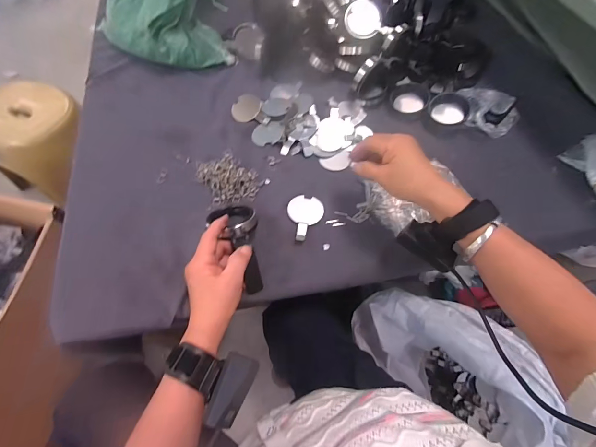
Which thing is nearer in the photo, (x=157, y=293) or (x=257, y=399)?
(x=157, y=293)

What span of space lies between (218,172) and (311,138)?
0.580 ft

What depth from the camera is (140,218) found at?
0.454 meters

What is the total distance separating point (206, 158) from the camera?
0.512 meters

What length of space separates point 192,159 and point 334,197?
0.245 metres

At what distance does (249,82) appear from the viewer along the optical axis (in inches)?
24.45

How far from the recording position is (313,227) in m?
0.458

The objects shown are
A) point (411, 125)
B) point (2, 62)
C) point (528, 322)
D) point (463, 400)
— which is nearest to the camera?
point (528, 322)

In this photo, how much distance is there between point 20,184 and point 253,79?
89.2 centimetres

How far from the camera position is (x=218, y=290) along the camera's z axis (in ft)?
1.119

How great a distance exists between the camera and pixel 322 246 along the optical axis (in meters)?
0.447

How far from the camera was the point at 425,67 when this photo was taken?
1.953 feet

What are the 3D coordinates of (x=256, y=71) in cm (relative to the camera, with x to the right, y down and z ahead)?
(-8.3, -30.8, 61.6)

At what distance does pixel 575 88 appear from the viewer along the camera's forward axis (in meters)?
0.615

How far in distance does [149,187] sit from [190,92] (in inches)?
9.38

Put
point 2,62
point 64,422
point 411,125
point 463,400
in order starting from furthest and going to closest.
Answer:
point 2,62 → point 463,400 → point 411,125 → point 64,422

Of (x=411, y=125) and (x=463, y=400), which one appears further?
(x=463, y=400)

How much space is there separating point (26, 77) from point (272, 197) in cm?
151.2

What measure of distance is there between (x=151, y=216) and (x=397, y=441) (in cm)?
41.3

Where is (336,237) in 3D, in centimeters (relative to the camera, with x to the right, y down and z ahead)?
(5.7, 2.1, 45.6)

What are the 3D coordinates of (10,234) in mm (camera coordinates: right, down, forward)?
(-591, 23, 623)

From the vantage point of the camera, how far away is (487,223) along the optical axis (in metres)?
0.326

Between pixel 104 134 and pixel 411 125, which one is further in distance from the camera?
pixel 411 125
